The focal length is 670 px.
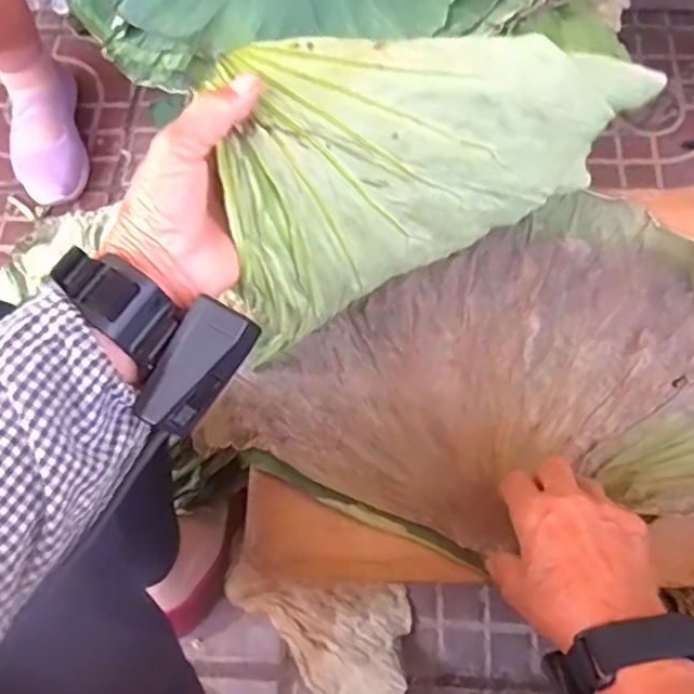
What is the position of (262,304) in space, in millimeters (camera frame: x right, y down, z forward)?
(-52, -26, 414)

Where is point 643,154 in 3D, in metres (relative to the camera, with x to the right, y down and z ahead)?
(0.424, -0.275, 0.963)

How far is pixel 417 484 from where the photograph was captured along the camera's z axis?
0.506m

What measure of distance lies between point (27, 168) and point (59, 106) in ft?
0.327

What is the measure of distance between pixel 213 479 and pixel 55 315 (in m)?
0.408

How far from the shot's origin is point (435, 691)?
69.5cm

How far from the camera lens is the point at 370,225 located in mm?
426

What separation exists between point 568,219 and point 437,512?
279mm

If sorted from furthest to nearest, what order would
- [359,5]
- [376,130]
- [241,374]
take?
[359,5]
[241,374]
[376,130]

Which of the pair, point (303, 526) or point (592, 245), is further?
point (592, 245)

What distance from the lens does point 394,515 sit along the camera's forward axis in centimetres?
49.4

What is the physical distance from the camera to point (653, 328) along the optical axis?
540 millimetres

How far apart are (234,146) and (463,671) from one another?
0.586 metres

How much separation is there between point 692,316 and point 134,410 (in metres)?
0.432

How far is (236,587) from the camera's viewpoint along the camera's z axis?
73.6 cm

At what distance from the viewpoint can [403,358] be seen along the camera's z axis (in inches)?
21.28

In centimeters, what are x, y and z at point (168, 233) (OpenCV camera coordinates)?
(-9.1, -5.8, 34.6)

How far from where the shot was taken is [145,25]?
27.80 inches

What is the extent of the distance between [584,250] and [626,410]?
0.467 ft

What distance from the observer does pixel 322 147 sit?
389 millimetres

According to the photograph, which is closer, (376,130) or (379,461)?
(376,130)

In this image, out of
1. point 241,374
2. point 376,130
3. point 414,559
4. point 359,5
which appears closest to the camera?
point 376,130

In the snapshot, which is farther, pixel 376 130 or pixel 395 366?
pixel 395 366
